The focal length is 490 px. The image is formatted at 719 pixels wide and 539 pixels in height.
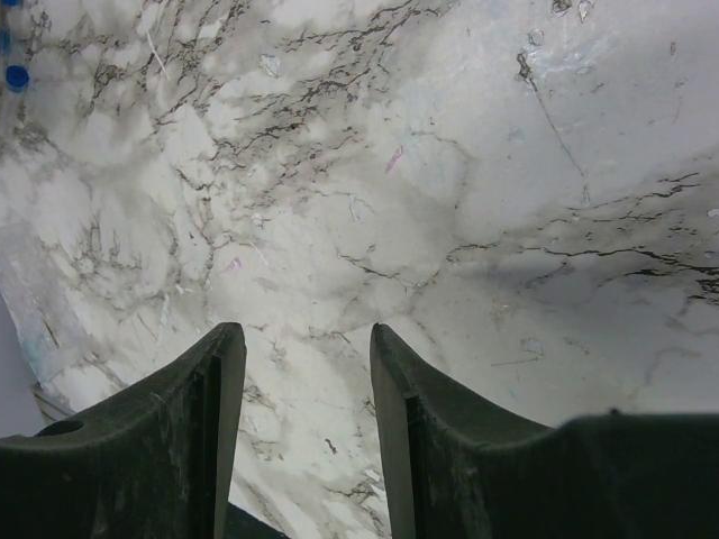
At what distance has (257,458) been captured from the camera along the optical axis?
0.307m

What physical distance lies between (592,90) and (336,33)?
85 millimetres

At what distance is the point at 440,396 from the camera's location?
8.9 cm

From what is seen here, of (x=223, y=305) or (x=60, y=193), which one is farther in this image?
(x=60, y=193)

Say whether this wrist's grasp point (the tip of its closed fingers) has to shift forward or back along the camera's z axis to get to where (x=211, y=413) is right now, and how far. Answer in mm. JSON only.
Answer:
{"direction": "back", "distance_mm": 44}

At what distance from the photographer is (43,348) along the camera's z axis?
1.672 ft

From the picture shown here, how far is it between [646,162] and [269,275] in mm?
160

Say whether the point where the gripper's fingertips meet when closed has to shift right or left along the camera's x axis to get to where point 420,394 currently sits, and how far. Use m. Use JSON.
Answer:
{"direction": "right", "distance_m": 0.028}

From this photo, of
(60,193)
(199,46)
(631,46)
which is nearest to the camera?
(631,46)

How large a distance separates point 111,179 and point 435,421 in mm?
295

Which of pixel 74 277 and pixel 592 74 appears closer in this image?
pixel 592 74

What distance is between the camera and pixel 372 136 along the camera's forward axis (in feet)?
0.560

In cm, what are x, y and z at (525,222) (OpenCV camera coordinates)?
(4.9, -1.4, 14.8)

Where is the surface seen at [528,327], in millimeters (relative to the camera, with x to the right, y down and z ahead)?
(53, 18, 159)

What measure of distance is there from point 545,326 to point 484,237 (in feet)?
0.109

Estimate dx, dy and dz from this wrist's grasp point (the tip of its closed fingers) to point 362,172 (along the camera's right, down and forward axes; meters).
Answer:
(0.017, -0.055, 0.031)

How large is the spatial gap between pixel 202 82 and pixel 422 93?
0.113 metres

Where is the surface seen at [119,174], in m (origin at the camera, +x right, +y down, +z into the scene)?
(-0.150, -0.059, 0.293)

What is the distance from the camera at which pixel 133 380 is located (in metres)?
0.401

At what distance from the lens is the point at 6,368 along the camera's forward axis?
0.652 meters

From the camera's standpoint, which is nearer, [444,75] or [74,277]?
[444,75]

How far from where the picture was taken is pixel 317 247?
20.7cm

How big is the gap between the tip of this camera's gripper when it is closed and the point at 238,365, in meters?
0.022

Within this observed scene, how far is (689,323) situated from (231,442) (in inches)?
4.85

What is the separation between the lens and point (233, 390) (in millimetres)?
131

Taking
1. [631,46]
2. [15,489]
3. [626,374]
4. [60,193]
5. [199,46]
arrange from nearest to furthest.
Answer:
[15,489], [631,46], [626,374], [199,46], [60,193]

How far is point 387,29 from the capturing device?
153 millimetres
